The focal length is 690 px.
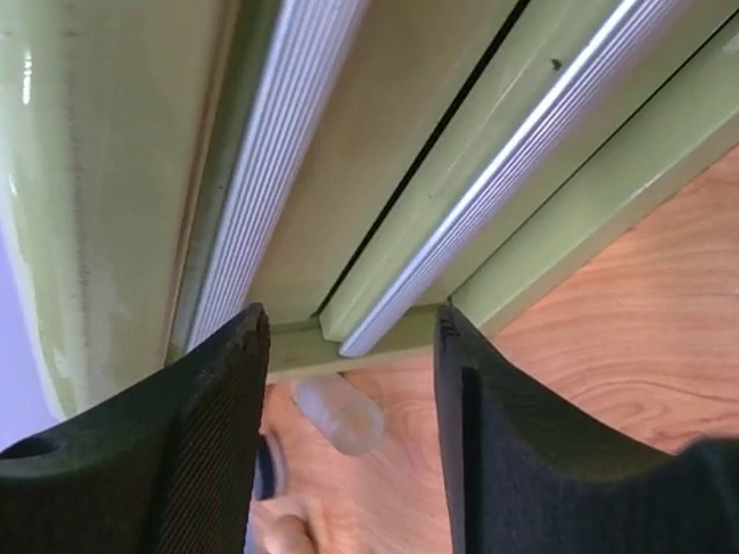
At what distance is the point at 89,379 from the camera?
0.580 ft

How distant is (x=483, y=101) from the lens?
0.500 ft

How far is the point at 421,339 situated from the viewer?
29.4 centimetres

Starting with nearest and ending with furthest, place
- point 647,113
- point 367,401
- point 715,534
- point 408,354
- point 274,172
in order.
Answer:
1. point 715,534
2. point 274,172
3. point 647,113
4. point 408,354
5. point 367,401

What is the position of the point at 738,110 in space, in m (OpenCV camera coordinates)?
(0.092, -0.041, 0.166)

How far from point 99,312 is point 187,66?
0.072 meters

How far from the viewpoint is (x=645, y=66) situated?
167mm

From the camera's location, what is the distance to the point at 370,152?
166 mm

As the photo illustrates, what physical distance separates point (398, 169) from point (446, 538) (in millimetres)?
256

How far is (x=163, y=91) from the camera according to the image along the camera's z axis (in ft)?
0.324

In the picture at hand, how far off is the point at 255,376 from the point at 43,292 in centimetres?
4.9

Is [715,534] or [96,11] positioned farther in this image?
[96,11]

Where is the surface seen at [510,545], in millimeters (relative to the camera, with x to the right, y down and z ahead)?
(12, 24, 62)

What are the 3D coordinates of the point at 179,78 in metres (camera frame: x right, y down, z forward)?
(-0.027, -0.029, 0.097)

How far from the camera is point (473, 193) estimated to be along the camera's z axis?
173 millimetres

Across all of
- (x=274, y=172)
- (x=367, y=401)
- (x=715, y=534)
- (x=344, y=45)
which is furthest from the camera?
(x=367, y=401)

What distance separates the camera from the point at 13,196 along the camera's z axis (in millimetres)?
114

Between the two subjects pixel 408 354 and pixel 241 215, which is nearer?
pixel 241 215

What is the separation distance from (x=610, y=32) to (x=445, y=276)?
15.5 centimetres

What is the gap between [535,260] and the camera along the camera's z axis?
246 mm

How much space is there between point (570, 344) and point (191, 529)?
0.199 m

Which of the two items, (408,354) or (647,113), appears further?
(408,354)

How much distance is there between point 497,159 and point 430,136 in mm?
19
